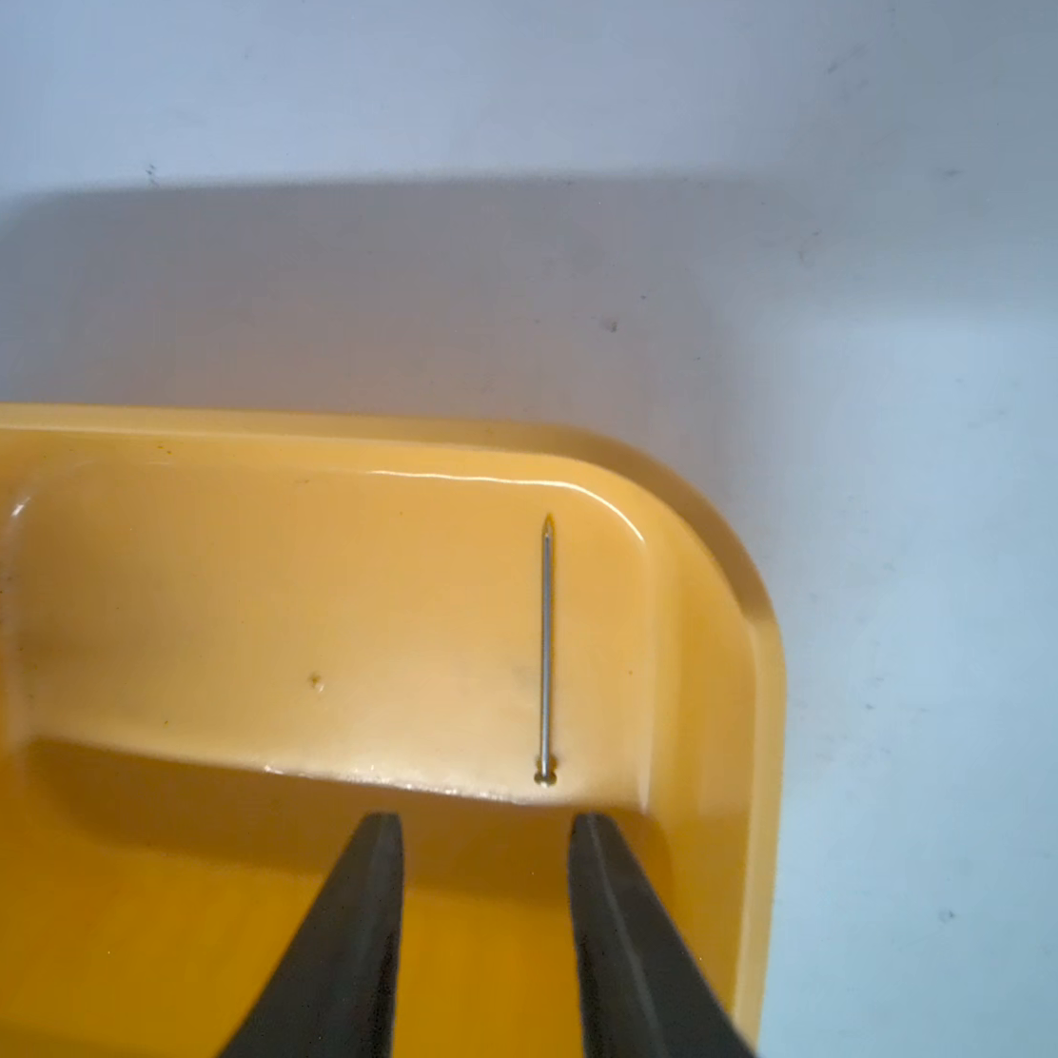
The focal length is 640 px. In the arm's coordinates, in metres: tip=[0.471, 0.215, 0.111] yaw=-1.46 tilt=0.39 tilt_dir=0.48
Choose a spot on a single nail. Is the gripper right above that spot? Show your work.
Single nail: at (544, 646)
Where the gripper would land: (534, 630)
Error right in the image ≈ 0.003 m
Error up in the image ≈ -0.004 m
Image right, in the arm's axes = (cos(yaw), sin(yaw)) = (cos(-1.46), sin(-1.46)) = (0.111, -0.994)
Image up, in the arm's axes = (-sin(yaw), cos(yaw)) = (0.994, 0.111)
Move = error right × image right + error up × image up = 0.003 × (0.111, -0.994) + (-0.004) × (0.994, 0.111) = (-0.004, -0.003) m
Target = tip + move = (0.471, 0.215) + (-0.004, -0.003) = (0.467, 0.212) m
Length of the move = √((-0.004)² + (-0.003)²) = 0.005 m
Lined up (within 0.02 m)? 0.005 < 0.02, so yes
